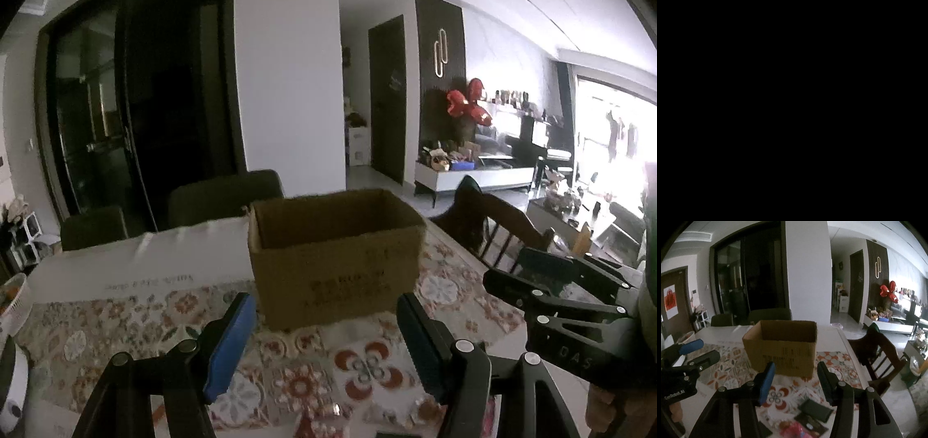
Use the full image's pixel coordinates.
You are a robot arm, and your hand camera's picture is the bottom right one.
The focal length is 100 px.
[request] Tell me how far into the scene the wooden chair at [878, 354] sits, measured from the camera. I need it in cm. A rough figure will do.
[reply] 43 centimetres
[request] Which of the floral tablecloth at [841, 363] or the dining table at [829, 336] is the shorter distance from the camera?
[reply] the floral tablecloth
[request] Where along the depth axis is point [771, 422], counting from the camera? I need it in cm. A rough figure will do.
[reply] 19 centimetres
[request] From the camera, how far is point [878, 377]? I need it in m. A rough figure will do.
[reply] 0.36 metres
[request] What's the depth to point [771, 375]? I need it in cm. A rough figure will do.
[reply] 10 centimetres
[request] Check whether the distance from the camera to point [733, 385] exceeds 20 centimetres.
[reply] yep
